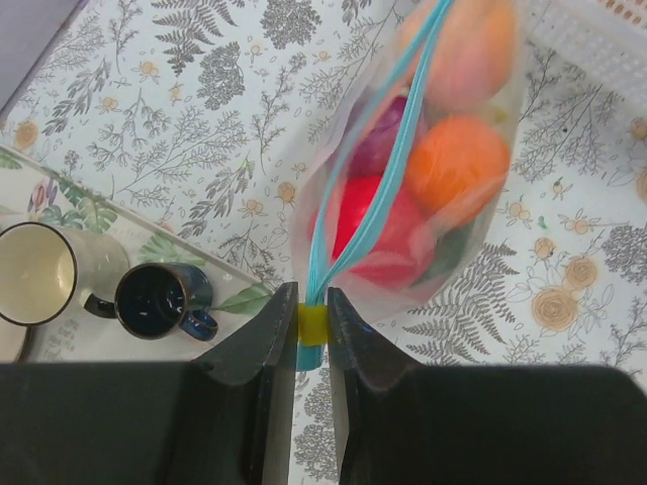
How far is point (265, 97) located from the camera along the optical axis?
1.343ft

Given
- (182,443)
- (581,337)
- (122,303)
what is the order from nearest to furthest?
1. (182,443)
2. (122,303)
3. (581,337)

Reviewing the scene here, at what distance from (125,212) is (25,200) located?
12.1 cm

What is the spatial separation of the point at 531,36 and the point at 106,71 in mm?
438

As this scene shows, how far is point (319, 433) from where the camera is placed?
38.9 cm

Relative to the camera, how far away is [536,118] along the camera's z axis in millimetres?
374

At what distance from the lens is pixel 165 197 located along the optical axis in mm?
419

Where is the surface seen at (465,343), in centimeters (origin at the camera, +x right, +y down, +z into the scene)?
(14.2, 9.2, 37.4)

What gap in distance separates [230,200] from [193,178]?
0.048 metres

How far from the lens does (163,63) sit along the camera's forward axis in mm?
426

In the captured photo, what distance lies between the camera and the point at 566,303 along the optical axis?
1.195 ft

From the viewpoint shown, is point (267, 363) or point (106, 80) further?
point (106, 80)

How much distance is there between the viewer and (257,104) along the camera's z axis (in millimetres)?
410

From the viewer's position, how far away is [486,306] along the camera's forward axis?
1.225 ft

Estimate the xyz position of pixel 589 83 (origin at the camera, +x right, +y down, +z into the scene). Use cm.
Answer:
(25.8, -15.3, 36.9)

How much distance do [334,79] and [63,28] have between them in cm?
31.8

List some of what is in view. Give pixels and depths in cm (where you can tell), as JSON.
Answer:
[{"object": "yellow slider", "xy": [312, 321], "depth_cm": 13.7}, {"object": "food", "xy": [455, 162]}, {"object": "bag", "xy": [425, 152]}]

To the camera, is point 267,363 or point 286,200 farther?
point 286,200
